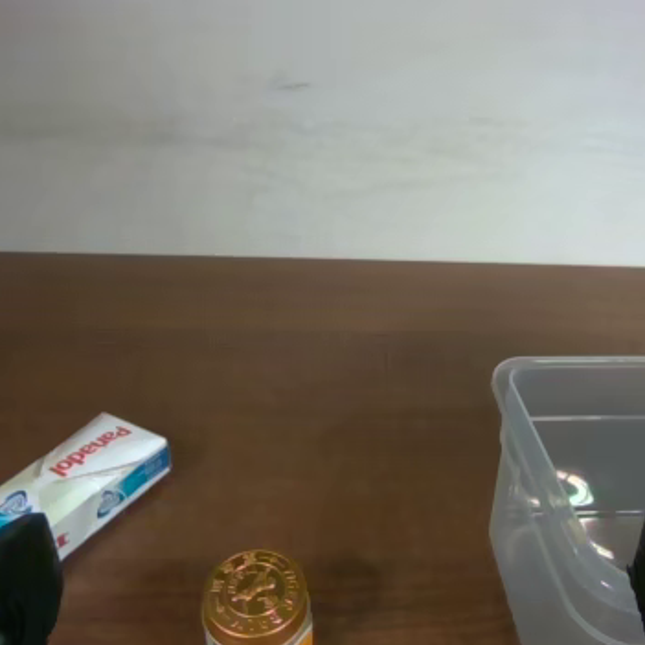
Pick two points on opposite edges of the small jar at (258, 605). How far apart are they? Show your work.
Real span ≈ 4.0 cm
Endpoints: (203, 605), (309, 605)
Span in the image = 309 - 203 = 106 px
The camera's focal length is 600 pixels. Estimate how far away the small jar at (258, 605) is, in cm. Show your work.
Distance = focal length · real span / span in the image = 600 · 4.0 / 106 = 22.6 cm
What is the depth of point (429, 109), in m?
0.578
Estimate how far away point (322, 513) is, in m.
0.328
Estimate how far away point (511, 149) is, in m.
0.598
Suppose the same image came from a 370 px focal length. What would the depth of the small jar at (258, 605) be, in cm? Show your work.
Distance = focal length · real span / span in the image = 370 · 4.0 / 106 = 14.0 cm
